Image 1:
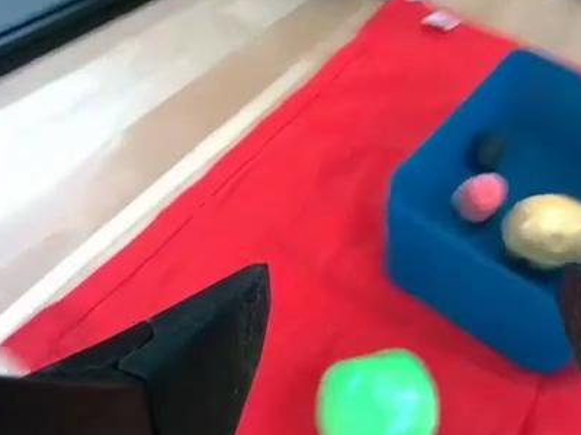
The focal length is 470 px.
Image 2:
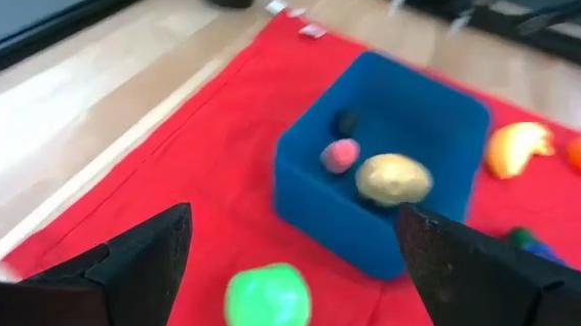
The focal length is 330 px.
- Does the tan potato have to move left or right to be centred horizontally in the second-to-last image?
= left
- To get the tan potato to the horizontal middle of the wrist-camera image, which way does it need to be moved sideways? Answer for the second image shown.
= left
